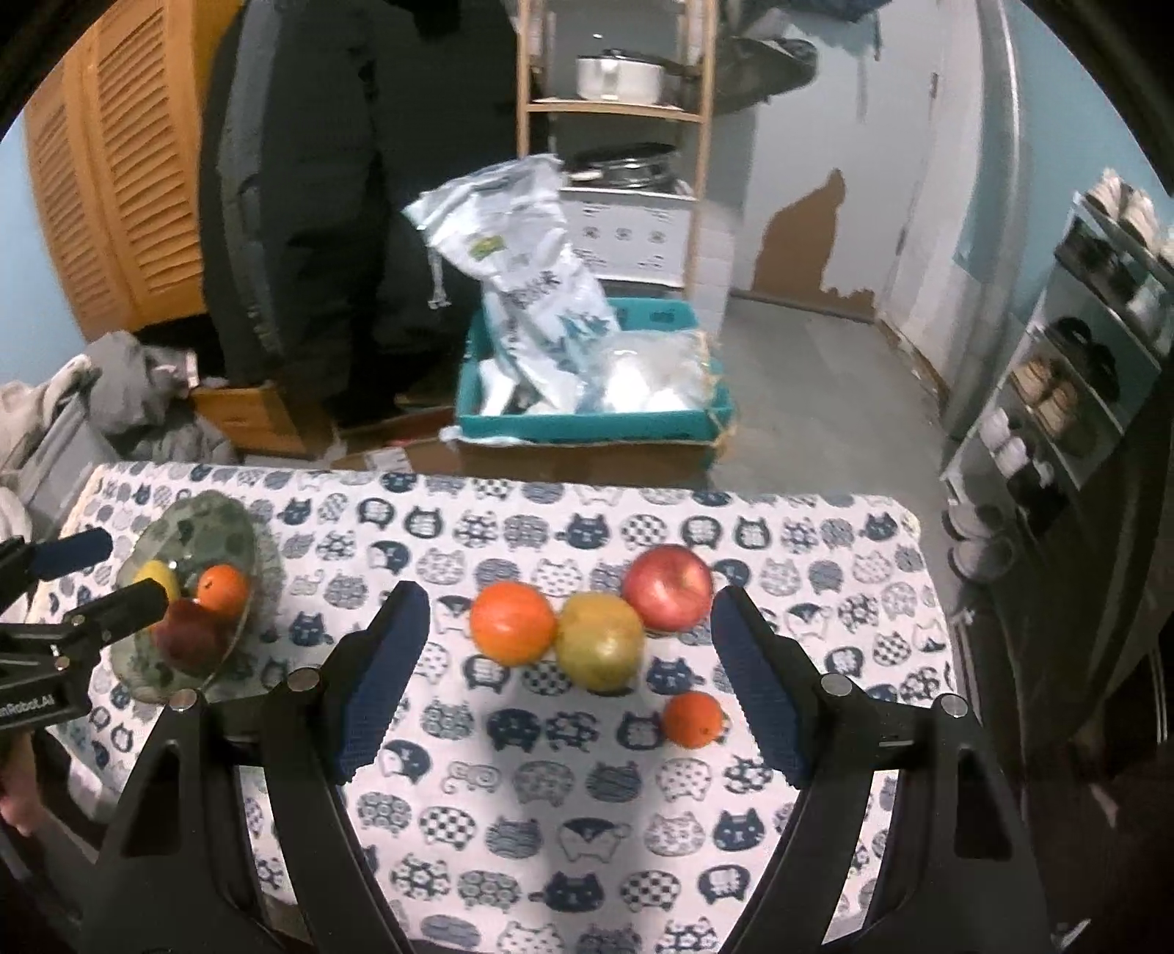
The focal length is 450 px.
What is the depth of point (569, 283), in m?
0.622
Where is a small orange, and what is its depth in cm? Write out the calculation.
Position in the image: (511, 617)
Edge pixels: (477, 597), (547, 650)
Apparent span = √((547 - 477)² + (650 - 597)²) = 88 px
Actual span ≈ 6.4 cm
Distance from the camera = focal length · actual span / apparent span = 450 · 6.4 / 88 = 32.7 cm
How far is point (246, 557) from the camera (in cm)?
38.4
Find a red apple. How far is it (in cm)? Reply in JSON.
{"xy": [666, 588], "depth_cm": 32.1}
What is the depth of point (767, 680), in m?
0.077
